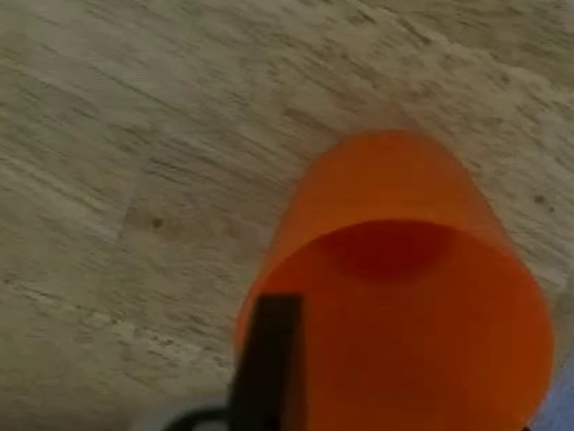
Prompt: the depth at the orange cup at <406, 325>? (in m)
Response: 0.296

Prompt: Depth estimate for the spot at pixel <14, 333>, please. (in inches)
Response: 13.7

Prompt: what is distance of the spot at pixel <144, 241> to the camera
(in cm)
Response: 32.9

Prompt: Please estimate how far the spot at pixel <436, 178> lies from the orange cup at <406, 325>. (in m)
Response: 0.059

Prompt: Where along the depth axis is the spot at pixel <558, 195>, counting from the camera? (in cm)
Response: 30.8

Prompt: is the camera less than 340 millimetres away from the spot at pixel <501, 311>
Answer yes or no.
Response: yes

